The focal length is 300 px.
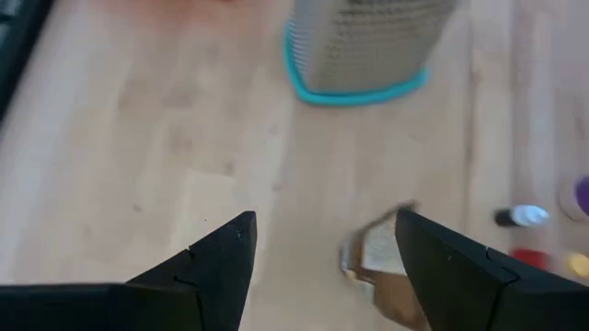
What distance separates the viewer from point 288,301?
0.904ft

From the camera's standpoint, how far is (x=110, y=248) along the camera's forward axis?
0.284 metres

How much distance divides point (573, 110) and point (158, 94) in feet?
1.480

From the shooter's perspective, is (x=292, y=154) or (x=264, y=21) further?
(x=264, y=21)

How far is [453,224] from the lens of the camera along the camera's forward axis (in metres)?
0.293

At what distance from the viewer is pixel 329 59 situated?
0.856ft

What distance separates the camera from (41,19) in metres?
0.336

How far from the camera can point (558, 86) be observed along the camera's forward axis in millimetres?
327

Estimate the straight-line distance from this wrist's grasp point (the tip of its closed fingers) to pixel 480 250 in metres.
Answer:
0.051

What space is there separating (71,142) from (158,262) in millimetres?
158

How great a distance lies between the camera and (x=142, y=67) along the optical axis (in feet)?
1.079

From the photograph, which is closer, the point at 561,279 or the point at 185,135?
the point at 561,279

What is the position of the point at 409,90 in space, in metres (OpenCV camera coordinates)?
(0.122, -0.084, 0.319)

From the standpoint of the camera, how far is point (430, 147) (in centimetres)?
31.0

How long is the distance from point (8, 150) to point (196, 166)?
0.196 meters

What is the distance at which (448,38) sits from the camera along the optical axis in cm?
34.0

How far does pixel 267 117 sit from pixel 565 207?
0.311m

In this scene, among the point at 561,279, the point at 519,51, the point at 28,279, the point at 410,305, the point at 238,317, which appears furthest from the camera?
the point at 519,51

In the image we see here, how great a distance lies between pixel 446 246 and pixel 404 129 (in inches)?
10.16

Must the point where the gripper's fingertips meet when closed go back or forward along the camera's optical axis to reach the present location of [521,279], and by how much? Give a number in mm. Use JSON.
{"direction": "back", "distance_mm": 51}

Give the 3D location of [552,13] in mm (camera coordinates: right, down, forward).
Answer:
(301, -183, 348)

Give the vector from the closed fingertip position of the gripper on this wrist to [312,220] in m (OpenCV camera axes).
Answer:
(0.005, 0.032, 0.183)

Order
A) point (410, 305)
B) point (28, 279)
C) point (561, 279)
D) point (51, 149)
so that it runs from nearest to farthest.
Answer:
point (561, 279), point (410, 305), point (28, 279), point (51, 149)

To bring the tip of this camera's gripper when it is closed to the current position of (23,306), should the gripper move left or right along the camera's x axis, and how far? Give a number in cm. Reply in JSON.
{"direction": "left", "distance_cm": 4.4}

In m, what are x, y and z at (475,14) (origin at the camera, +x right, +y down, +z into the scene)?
(0.211, -0.182, 0.348)

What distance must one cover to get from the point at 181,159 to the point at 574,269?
0.350 meters

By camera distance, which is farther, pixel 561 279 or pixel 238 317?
pixel 238 317
